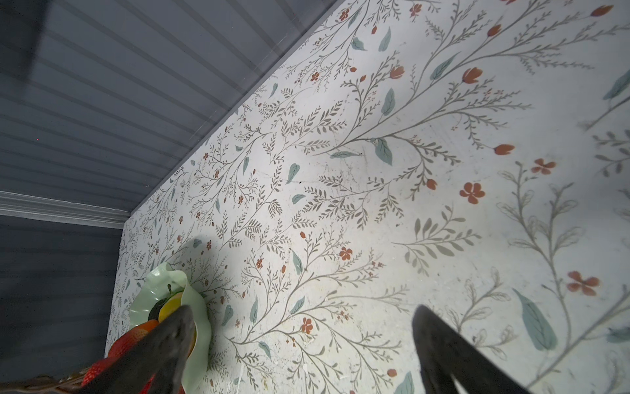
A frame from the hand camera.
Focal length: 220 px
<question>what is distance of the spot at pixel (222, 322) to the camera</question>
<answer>34.0 centimeters</answer>
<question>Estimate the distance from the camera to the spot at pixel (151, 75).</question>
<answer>41.6 centimeters</answer>
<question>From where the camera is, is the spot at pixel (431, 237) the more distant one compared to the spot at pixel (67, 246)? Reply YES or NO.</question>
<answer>NO</answer>
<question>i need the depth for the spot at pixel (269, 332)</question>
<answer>28.1 centimeters</answer>
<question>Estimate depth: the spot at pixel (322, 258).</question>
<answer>25.9 centimeters</answer>
